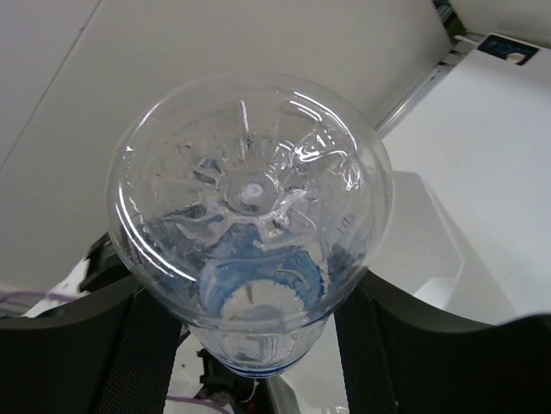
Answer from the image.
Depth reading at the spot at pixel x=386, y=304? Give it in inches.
3.3
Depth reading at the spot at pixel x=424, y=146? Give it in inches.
25.0
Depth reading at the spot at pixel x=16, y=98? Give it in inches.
21.1
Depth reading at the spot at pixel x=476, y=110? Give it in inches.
23.0
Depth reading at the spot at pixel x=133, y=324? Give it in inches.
3.5
